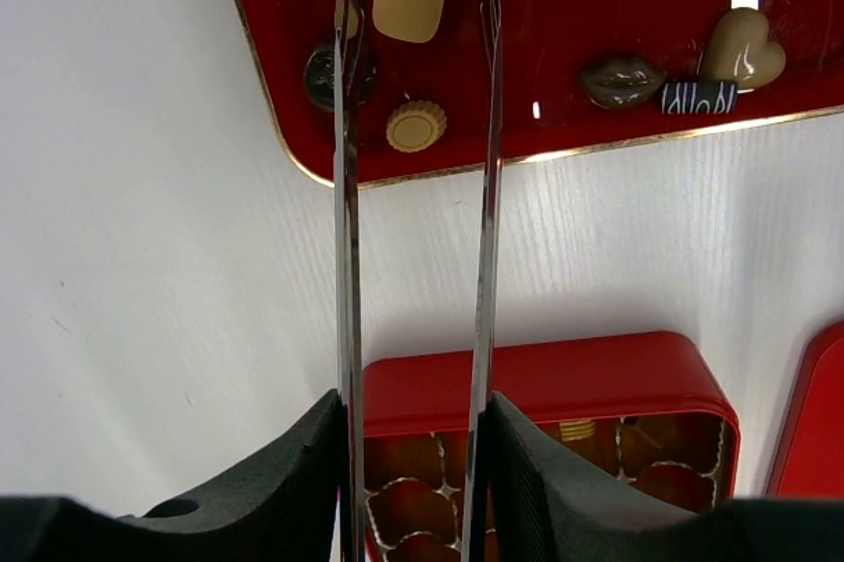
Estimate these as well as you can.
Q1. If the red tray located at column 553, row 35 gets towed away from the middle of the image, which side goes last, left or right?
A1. left

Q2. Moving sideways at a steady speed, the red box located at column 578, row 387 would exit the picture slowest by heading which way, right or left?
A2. left

